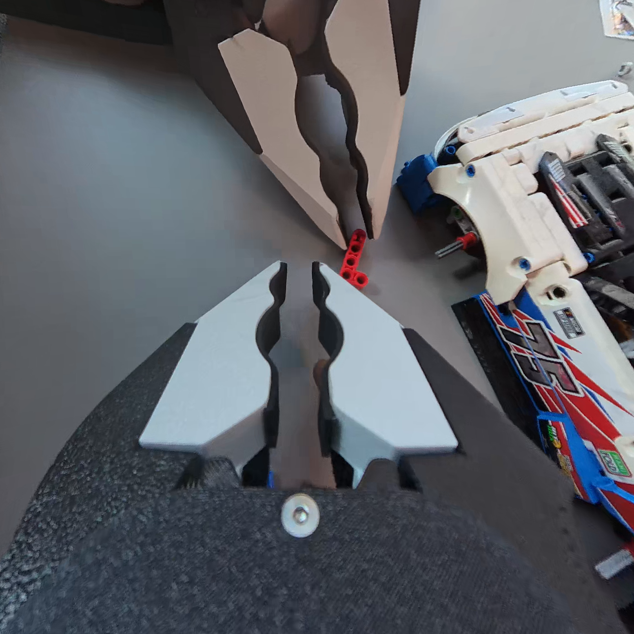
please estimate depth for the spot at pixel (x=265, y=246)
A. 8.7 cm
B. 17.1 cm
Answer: B
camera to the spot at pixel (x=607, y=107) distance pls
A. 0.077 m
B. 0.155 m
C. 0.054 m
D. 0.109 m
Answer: B
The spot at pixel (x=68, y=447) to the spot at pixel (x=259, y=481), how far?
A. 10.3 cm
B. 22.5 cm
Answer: A
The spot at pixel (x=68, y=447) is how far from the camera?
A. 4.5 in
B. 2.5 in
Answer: B
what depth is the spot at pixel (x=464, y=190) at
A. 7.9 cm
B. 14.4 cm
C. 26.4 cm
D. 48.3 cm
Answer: B
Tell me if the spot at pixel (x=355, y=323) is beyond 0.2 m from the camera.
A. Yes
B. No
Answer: B
